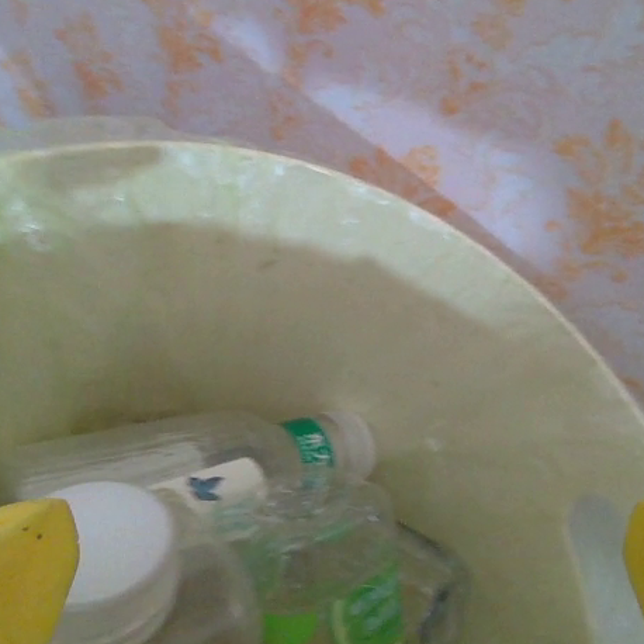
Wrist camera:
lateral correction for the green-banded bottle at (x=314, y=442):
Left
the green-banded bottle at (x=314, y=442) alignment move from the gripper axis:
Left by 2 cm, down by 10 cm
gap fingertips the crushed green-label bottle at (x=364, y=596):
11 cm
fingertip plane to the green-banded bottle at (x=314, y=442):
14 cm
